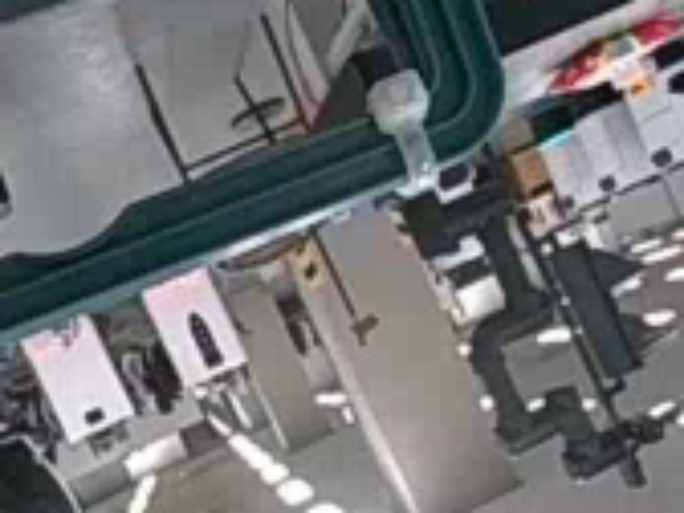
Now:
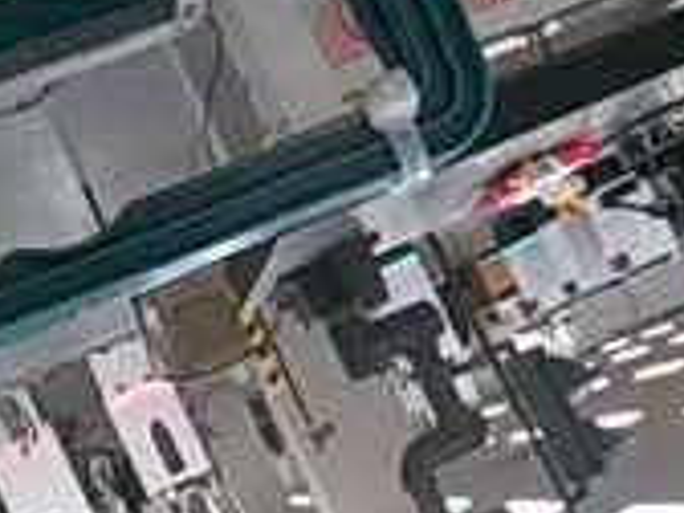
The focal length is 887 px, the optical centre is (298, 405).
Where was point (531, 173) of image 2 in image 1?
[610, 52]
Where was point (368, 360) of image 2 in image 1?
[441, 239]
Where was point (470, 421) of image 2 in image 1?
[537, 301]
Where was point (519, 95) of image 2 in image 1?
out of view
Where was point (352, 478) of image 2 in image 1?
[391, 372]
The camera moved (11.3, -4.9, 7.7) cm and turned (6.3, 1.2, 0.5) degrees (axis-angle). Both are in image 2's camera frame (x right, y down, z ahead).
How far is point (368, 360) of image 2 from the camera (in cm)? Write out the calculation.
Same point in image 1: (441, 239)
Lens distortion: small
With the camera's turn undone = (441, 239) rotated by (-6.3, -1.2, -0.5) degrees = (419, 338)
Disparity in x = 419 - 368 = 51 px
Pixels from centre = 419 - 298 = 121 px
Depth = (focal length × move right - pixels from centre × move ahead) / disparity = (887 × 11.3 - 121 × 7.7) / 51 = (10023.1 - 931.7) / 51 = 9091.4 / 51 = 178.3 cm
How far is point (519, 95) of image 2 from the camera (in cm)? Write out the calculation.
Same point in image 1: out of view, so can't triangulate
Depth by eye ≈ 145.6 cm
